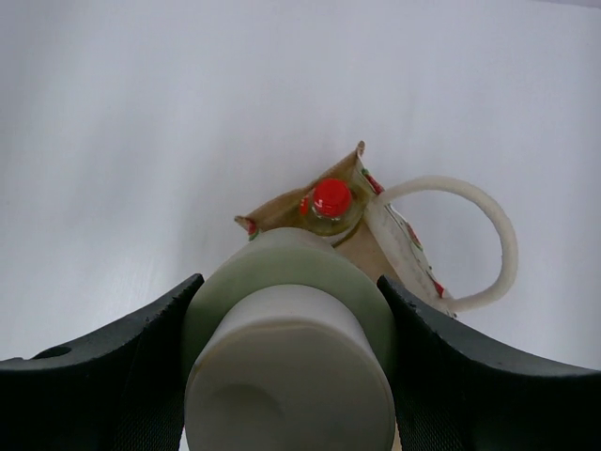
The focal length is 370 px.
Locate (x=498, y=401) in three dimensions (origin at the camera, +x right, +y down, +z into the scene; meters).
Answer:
(0.030, 0.027, 0.056)

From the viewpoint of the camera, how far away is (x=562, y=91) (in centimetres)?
49.2

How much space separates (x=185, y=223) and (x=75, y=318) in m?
0.19

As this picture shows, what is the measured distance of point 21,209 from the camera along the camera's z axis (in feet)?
1.69

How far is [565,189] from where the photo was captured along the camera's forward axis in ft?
1.55

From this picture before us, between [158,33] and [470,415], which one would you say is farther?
[158,33]

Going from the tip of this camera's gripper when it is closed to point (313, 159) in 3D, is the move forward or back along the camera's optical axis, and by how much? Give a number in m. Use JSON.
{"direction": "forward", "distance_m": 0.350}

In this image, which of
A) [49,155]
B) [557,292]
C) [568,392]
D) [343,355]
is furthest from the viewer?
[49,155]

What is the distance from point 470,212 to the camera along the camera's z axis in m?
0.47

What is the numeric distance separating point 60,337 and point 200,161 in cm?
30.1

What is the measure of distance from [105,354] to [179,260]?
1.434 feet

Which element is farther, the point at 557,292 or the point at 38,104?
the point at 38,104

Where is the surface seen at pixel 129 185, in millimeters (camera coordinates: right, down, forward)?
(-239, -60, 511)

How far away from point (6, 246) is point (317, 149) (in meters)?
0.46

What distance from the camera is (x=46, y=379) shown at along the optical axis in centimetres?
5.1

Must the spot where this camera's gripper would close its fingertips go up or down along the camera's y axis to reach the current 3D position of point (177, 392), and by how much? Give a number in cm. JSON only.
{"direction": "down", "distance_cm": 2.7}

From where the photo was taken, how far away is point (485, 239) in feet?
1.54

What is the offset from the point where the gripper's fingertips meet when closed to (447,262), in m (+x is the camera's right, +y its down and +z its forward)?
(0.191, 0.023, 0.319)

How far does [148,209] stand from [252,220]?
0.771 ft

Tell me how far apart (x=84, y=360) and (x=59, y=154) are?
569mm

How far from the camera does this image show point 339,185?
28.3 cm

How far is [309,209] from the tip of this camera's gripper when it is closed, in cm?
17.1

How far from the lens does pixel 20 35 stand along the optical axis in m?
0.56

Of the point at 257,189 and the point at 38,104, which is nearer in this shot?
the point at 257,189

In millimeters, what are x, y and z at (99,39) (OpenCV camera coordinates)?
(-304, -285, 550)

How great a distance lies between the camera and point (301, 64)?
1.712 ft

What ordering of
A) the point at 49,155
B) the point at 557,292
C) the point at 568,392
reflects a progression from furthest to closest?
1. the point at 49,155
2. the point at 557,292
3. the point at 568,392
